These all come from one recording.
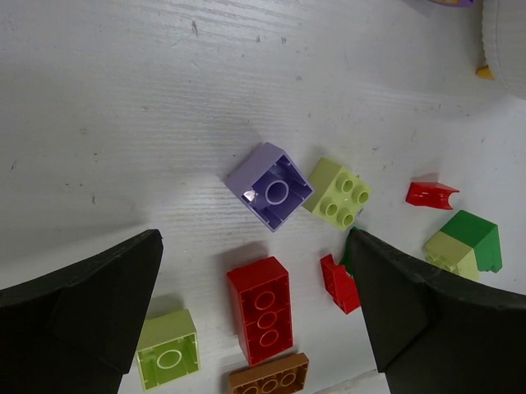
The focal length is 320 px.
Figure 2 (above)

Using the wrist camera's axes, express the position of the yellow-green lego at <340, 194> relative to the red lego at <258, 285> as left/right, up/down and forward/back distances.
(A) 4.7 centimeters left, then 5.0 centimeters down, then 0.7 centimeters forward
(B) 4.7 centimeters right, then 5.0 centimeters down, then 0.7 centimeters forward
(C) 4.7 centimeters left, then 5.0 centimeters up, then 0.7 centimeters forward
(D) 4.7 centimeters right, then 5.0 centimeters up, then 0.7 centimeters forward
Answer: (D) 4.7 centimeters right, then 5.0 centimeters up, then 0.7 centimeters forward
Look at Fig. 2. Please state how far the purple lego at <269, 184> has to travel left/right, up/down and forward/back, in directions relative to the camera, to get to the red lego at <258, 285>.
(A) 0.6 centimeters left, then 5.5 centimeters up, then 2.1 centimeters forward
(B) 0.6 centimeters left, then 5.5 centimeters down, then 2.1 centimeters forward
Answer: (B) 0.6 centimeters left, then 5.5 centimeters down, then 2.1 centimeters forward
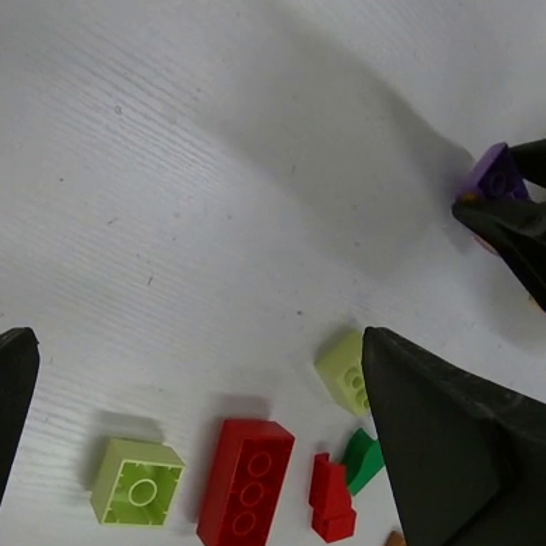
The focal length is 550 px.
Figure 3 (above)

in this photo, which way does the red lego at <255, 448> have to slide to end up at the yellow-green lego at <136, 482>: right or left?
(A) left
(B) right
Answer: (A) left
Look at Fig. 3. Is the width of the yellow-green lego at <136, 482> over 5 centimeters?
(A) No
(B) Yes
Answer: (A) No
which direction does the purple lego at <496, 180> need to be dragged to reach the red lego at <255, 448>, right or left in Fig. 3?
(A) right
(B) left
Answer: (B) left
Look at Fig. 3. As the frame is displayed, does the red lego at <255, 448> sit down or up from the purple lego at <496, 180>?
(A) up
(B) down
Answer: (B) down
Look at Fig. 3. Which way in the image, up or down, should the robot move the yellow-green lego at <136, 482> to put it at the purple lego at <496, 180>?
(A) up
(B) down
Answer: (A) up
